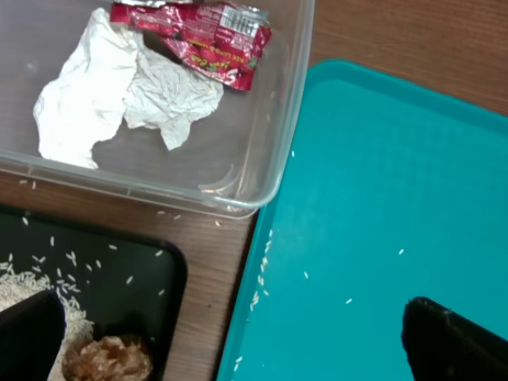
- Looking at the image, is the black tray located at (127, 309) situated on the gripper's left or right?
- left
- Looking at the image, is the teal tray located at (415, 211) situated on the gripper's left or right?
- right
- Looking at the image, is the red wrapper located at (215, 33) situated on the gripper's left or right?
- left
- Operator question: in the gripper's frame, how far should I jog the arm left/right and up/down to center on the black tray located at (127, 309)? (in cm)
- 9.0 cm left / 15.6 cm down
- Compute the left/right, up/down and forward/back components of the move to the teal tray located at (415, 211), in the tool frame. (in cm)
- 18.0 cm right / 10.7 cm down / 23.5 cm forward
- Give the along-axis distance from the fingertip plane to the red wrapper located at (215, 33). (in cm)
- 27.2 cm
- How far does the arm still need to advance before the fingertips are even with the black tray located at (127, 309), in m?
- 0.154 m
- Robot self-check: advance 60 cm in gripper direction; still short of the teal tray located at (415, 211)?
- no
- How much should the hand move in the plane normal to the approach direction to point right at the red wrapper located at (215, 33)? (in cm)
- 1.7 cm left / 5.3 cm up
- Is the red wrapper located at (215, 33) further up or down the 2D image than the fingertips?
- up
